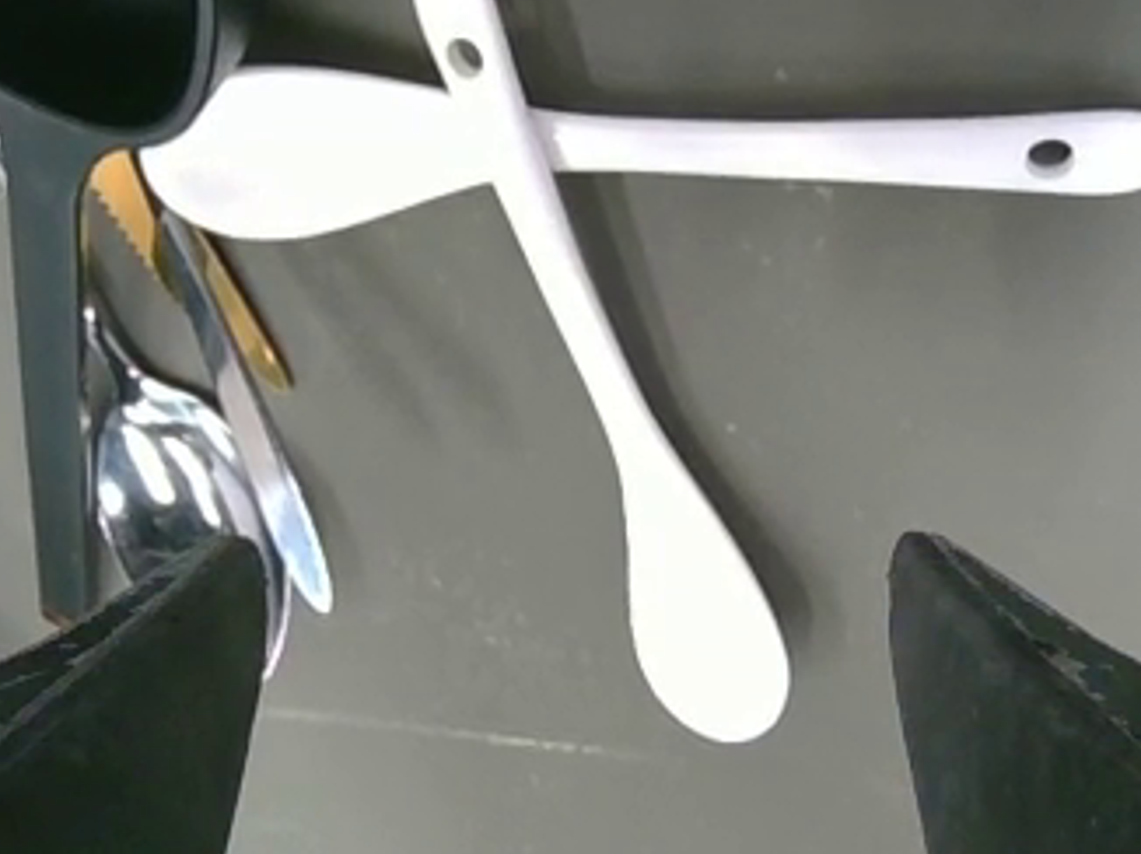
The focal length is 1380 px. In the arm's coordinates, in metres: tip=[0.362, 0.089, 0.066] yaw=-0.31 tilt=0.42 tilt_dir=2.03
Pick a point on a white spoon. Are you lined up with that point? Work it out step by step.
White spoon: pixel (705, 635)
Going straight down, the gripper lands at: (686, 331)
Error right in the picture: about 0.006 m
Error up in the picture: about -0.049 m
Picture right, in the arm's axes = (cos(yaw), sin(yaw)) = (cos(-0.31), sin(-0.31)) = (0.952, -0.305)
Picture up, in the arm's axes = (-sin(yaw), cos(yaw)) = (0.305, 0.952)
Move = error right * picture right + error up * picture up = 0.006 * (0.952, -0.305) + (-0.049) * (0.305, 0.952) = (-0.009, -0.048) m
Target = tip + move = (0.362, 0.089) + (-0.009, -0.048) = (0.353, 0.041) m
Distance to move = sqrt((-0.009)^2 + (-0.048)^2) = 0.049 m
Lined up (within 0.02 m)? 0.049 >= 0.02, so no
